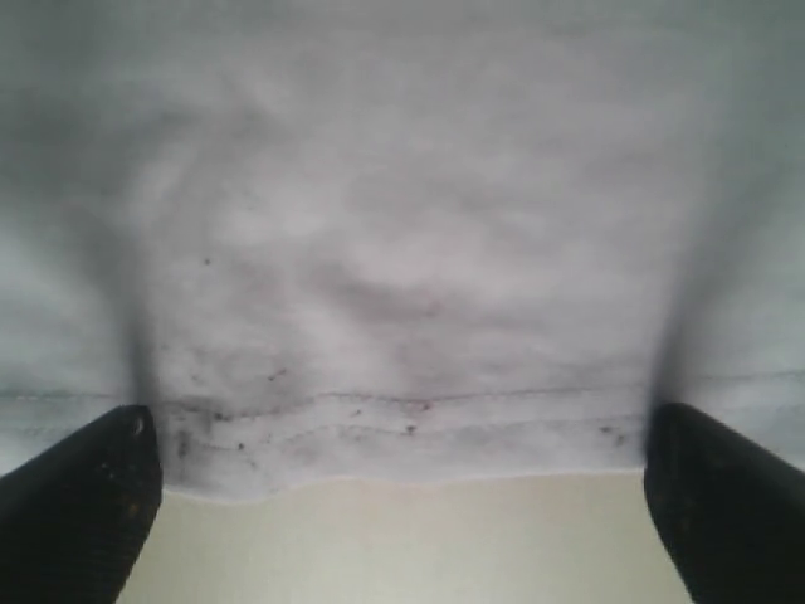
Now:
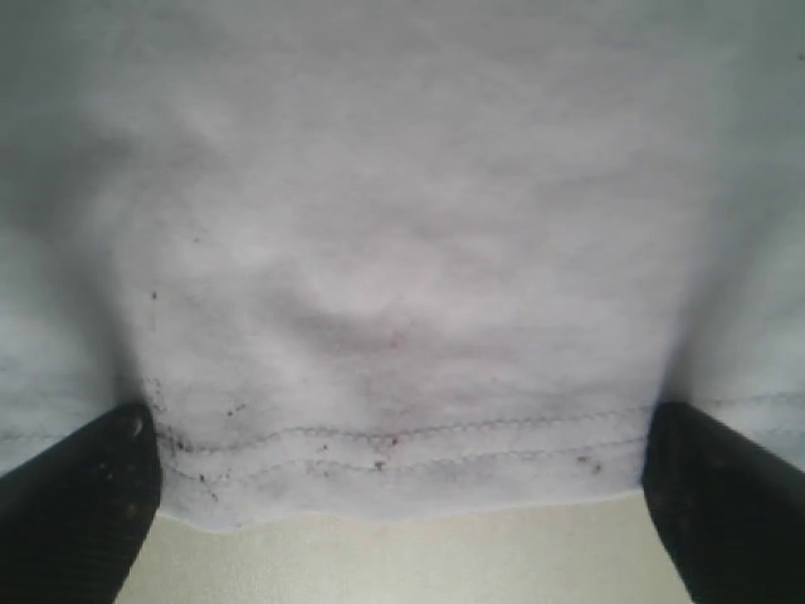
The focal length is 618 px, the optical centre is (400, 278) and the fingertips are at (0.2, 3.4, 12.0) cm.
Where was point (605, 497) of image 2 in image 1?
[626, 469]
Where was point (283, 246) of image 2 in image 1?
[330, 217]
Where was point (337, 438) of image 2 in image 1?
[371, 403]
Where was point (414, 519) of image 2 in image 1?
[442, 482]
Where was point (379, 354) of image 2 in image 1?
[415, 323]
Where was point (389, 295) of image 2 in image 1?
[424, 267]
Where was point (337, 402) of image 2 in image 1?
[373, 368]
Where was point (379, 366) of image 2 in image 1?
[414, 335]
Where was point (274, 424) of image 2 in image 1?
[312, 390]
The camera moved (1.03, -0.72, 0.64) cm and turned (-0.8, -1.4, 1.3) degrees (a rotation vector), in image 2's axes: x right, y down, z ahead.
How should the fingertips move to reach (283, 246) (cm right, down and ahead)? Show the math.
Same point in image 1: (330, 217)
Lens distortion: small
Without the rotation = (330, 217) rotated by (0.8, 1.4, -1.3) degrees = (344, 210)
Disparity in x = 344 - 283 = 61 px
Pixels from centre = 344 - 400 = -56 px
Depth = (focal length * move right - pixels from centre * move ahead) / disparity = (618 * 1.03 - (-56) * 0.64) / 61 = (636.54 - (-35.84)) / 61 = 672.38 / 61 = 11.0 cm
Right of the camera = (x - centre x) * depth / focal length = (283 - 400) * 11.0 / 618 = -2.1 cm
Down from the camera = (y - centre y) * depth / focal length = (246 - 278) * 11.0 / 618 = -0.6 cm
Offset = (right, down, depth) - fingertips = (-2.1, -0.6, 11.0) - (0.2, 3.4, 12.0) = (-2.3, -4.0, -1.0) cm
Between the fingers? no
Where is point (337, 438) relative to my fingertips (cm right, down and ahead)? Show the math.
Same point in image 1: (371, 403)
Lens distortion: small
Without the rotation = (371, 403) rotated by (0.8, 1.4, -1.3) degrees = (389, 394)
Disparity in x = 389 - 337 = 52 px
Pixels from centre = 389 - 400 = -11 px
Depth = (focal length * move right - pixels from centre * move ahead) / disparity = (618 * 1.03 - (-11) * 0.64) / 52 = (636.54 - (-7.04)) / 52 = 643.58 / 52 = 12.4 cm
Right of the camera = (x - centre x) * depth / focal length = (337 - 400) * 12.4 / 618 = -1.3 cm
Down from the camera = (y - centre y) * depth / focal length = (438 - 278) * 12.4 / 618 = 3.2 cm
Offset = (right, down, depth) - fingertips = (-1.3, 3.2, 12.4) - (0.2, 3.4, 12.0) = (-1.5, -0.2, 0.4) cm
Between the fingers? yes
